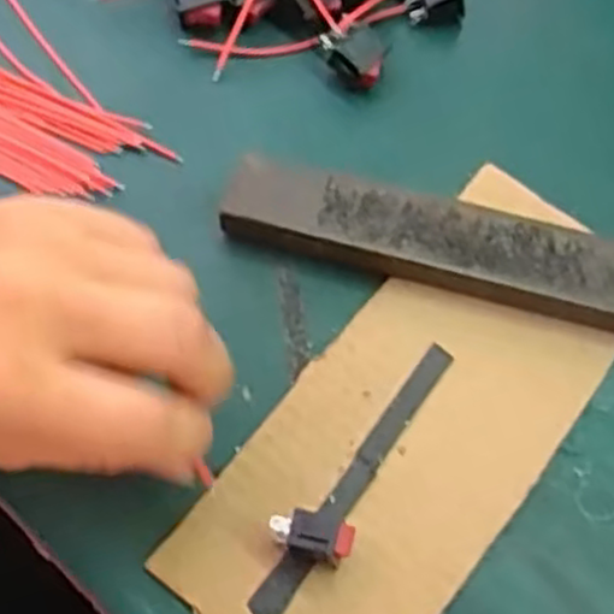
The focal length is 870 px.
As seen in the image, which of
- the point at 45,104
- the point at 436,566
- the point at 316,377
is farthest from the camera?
the point at 45,104

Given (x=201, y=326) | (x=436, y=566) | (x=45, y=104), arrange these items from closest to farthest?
(x=201, y=326), (x=436, y=566), (x=45, y=104)

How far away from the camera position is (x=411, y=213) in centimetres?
31.6

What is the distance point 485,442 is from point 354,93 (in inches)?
5.94

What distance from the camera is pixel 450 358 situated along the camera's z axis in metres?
0.31

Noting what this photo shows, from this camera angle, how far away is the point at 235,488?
286 millimetres

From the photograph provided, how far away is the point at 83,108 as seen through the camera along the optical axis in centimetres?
34.5

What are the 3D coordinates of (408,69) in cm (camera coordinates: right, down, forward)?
(4.2, -9.6, 36.9)

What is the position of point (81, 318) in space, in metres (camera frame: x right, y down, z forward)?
(-0.058, 0.003, 0.225)

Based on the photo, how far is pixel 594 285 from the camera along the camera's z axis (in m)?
0.31

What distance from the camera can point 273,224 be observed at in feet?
1.03

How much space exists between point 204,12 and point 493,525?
0.23 metres

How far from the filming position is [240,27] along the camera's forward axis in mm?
359

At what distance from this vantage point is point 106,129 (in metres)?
0.34

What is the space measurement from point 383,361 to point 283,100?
0.386ft

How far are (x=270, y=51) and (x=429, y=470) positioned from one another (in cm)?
18.3

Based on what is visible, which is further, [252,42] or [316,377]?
[252,42]

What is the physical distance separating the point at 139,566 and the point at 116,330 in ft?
0.30

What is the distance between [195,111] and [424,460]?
0.541 ft

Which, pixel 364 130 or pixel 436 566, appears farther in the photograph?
pixel 364 130

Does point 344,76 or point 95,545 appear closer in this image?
point 95,545

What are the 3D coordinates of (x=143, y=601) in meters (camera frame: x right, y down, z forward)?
(-0.052, 0.094, 0.270)

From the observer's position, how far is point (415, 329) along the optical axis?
1.025 ft
